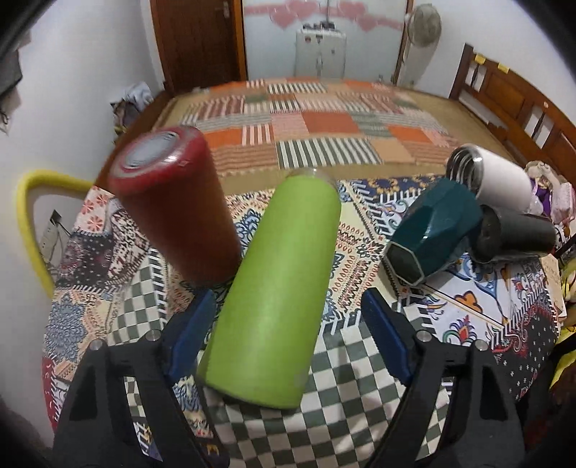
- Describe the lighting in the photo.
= Bright and fairly even
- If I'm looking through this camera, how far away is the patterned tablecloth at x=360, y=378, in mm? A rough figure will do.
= 133
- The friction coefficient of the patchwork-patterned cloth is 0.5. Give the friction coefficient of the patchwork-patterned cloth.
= 0.5
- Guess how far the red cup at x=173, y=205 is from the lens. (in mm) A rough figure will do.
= 96
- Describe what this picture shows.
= Several colored cups, including red, light green, dark green, white and black ones, lie or stand on a patchwork-patterned cloth in a room, with dark gripper fingers at the bottom of the view.
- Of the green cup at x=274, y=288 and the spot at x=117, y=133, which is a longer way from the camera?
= spot at x=117, y=133
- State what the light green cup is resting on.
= The light green cup is on a patchwork-patterned cloth.
